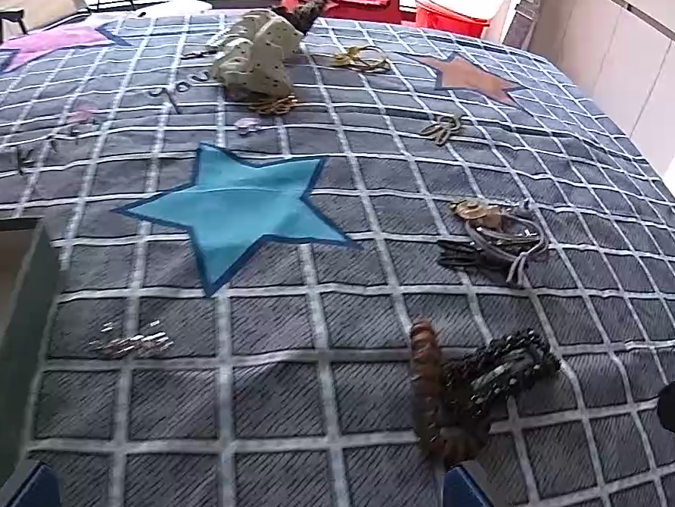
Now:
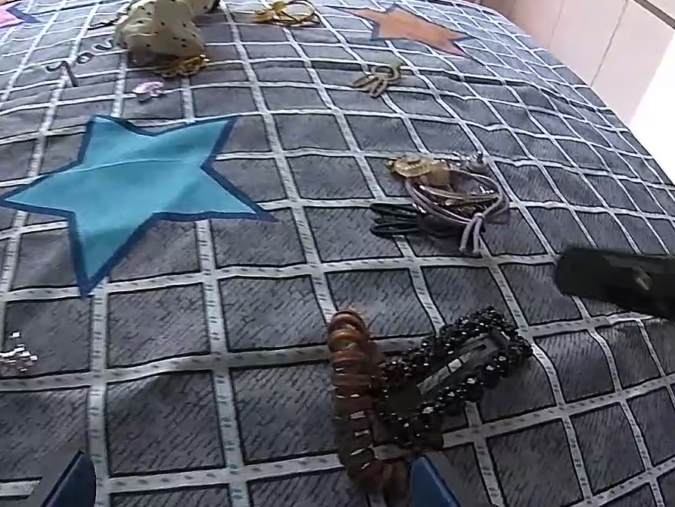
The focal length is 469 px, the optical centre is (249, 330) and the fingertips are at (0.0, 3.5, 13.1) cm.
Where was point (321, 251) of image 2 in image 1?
[399, 275]
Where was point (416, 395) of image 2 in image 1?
[470, 390]
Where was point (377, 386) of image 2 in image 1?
[442, 381]
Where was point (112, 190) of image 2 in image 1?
[225, 212]
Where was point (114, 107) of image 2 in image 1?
[218, 137]
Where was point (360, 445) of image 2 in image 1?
[430, 422]
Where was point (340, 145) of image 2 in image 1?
[412, 188]
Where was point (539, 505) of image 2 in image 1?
[562, 485]
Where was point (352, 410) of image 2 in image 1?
[426, 395]
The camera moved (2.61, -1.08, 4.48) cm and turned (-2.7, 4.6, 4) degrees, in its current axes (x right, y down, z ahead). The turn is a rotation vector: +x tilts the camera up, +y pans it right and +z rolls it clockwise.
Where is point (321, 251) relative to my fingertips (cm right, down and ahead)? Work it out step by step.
Same point in image 1: (399, 275)
Lens distortion: too large to triangulate
Depth by eye ~ 19.2 cm
Right of the camera = (x - centre x) * depth / focal length = (321 - 249) * 19.2 / 469 = 2.9 cm
Down from the camera = (y - centre y) * depth / focal length = (251 - 330) * 19.2 / 469 = -3.2 cm
From the fingertips = (right, down, depth) - fingertips = (2.9, -3.2, 19.2) - (0.0, 3.5, 13.1) = (2.9, -6.7, 6.1) cm
Between the fingers? no
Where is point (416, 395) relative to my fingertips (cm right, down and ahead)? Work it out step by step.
Same point in image 1: (470, 390)
Lens distortion: large, but it mostly cancels out here
With the camera's turn undone = (470, 390) rotated by (2.7, -4.6, -4) degrees = (428, 352)
Shift in y = 352 - 395 = -43 px
Pixels from centre = 352 - 330 = 22 px
Depth = (focal length * move down - pixels from centre * move ahead) / shift = (469 * (-1.08) - 22 * 4.48) / (-43) = (-506.52 - 98.56) / (-43) = -605.08 / (-43) = 14.1 cm
Right of the camera ~ 5.3 cm
Down from the camera ~ 2.1 cm
From the fingertips = (right, down, depth) - fingertips = (5.3, 2.1, 14.1) - (0.0, 3.5, 13.1) = (5.3, -1.4, 1.0) cm
Between the fingers? no
